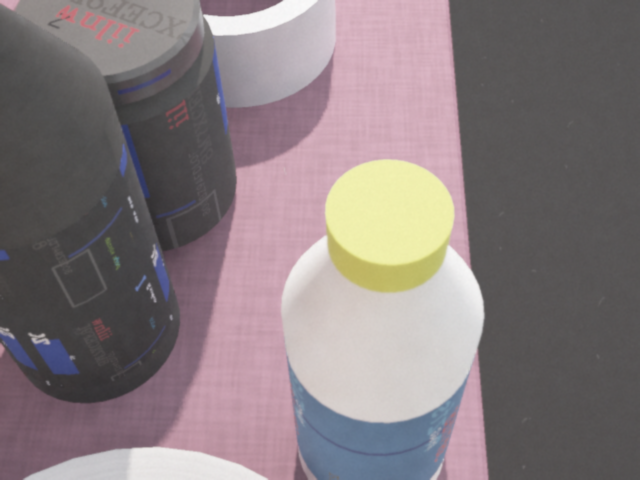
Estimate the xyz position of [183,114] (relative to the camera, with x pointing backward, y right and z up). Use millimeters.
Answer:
(-313, -50, 46)

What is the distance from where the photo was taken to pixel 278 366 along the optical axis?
1.136 ft

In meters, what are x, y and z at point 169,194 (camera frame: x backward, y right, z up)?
(-0.341, -0.060, 0.018)

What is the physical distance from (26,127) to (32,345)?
100 millimetres

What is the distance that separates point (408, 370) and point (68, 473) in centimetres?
14.7

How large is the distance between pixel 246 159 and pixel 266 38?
0.187 feet

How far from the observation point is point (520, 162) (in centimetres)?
149.6

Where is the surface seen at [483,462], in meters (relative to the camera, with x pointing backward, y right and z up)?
(-0.323, 0.062, -0.084)

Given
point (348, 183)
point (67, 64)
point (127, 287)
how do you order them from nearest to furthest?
point (348, 183) → point (67, 64) → point (127, 287)

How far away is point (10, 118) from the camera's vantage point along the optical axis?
22.3 centimetres

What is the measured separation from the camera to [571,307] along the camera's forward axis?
1.336 meters

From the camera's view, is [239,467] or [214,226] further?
[214,226]

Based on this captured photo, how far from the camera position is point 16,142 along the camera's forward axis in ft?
0.741

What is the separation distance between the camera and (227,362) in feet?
1.141

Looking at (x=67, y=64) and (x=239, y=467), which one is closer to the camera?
(x=67, y=64)

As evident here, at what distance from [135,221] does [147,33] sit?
0.068m

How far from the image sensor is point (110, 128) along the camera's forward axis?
0.251 m

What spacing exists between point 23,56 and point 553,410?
1141 mm

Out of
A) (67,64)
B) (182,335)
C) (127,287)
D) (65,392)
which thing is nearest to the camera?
(67,64)

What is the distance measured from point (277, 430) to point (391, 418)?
106 millimetres

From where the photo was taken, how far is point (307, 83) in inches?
16.94

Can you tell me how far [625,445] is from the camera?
1213 millimetres
